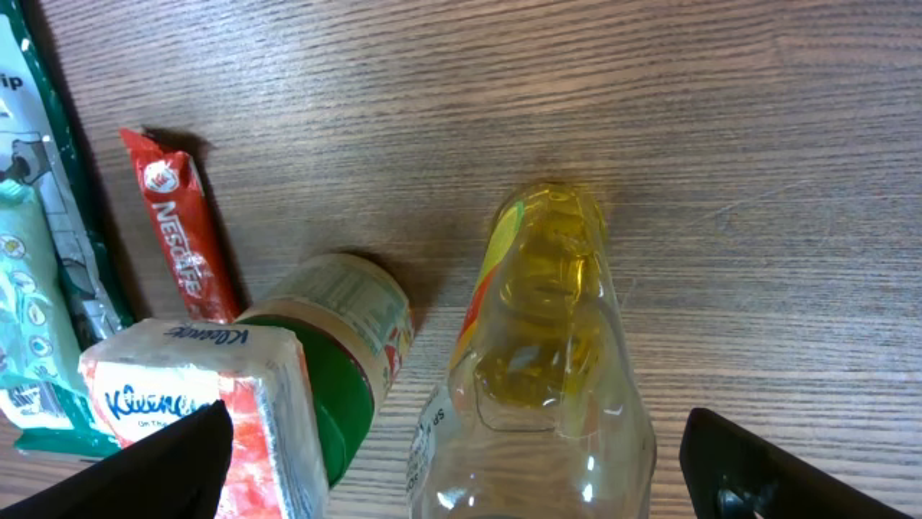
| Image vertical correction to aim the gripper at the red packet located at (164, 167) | Up |
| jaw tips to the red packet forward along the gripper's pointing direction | 5.2 inches |
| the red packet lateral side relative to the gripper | Left |
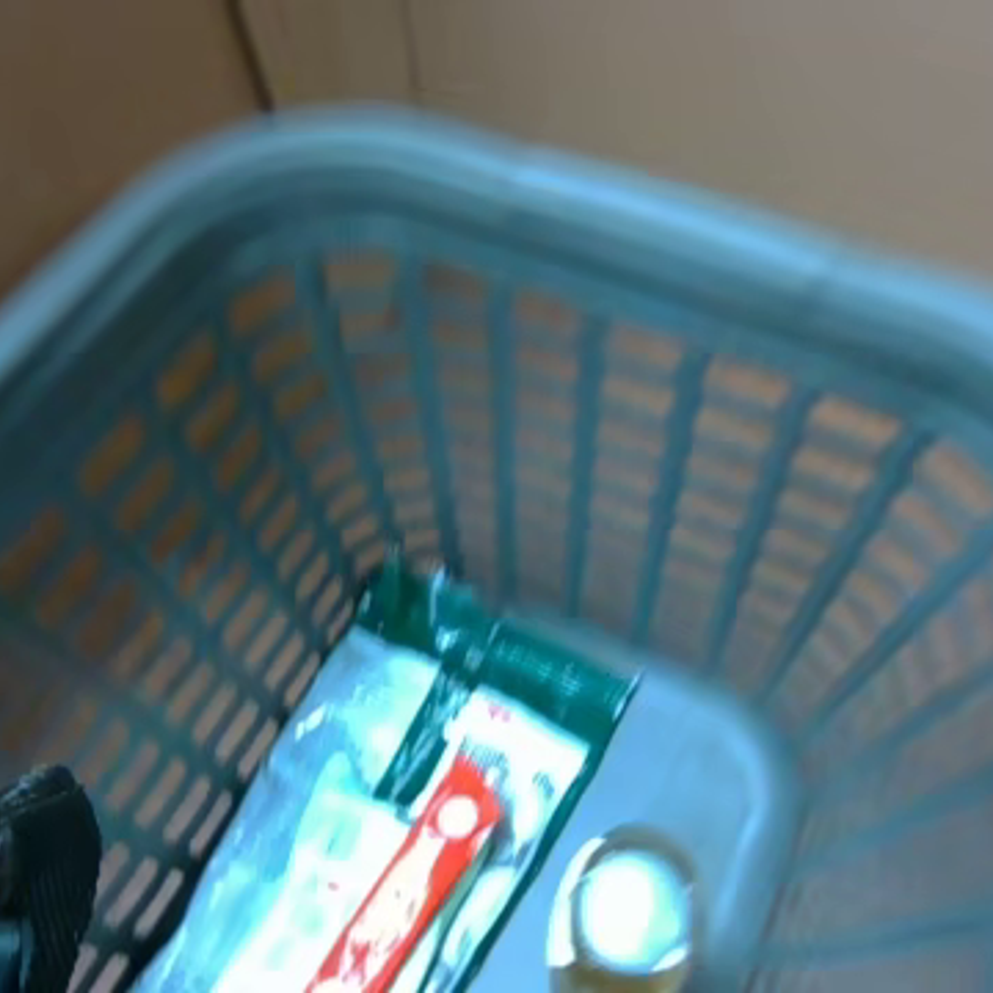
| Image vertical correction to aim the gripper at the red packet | Down |
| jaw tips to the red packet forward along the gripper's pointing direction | 7.8 inches |
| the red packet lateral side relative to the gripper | Left |
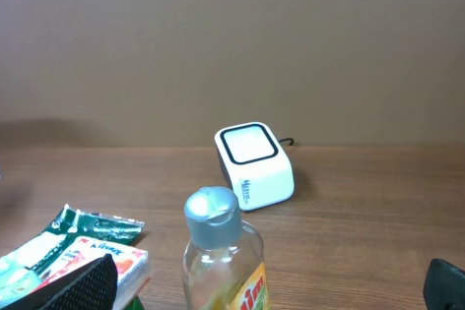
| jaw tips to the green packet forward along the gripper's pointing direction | 7.0 inches |
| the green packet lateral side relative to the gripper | Left |
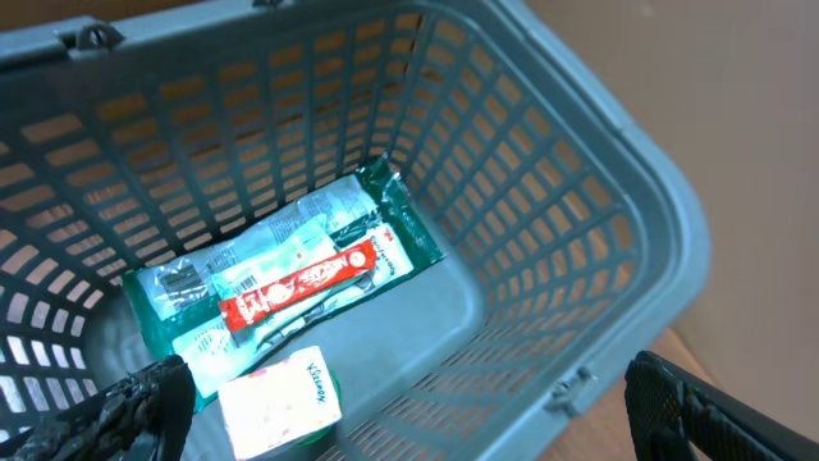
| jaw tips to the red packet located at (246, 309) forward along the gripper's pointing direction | 9.1 inches |
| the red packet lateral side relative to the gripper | Left |
